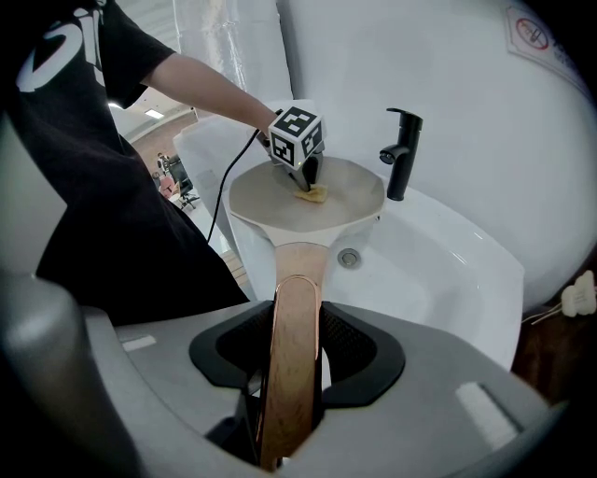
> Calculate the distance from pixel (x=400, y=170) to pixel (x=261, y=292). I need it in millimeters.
336 mm.
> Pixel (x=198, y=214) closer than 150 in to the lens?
Yes.
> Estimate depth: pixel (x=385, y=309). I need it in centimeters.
15.6 cm.
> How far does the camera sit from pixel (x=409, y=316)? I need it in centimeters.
14.3 cm.
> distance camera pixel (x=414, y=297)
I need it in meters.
0.156 m.
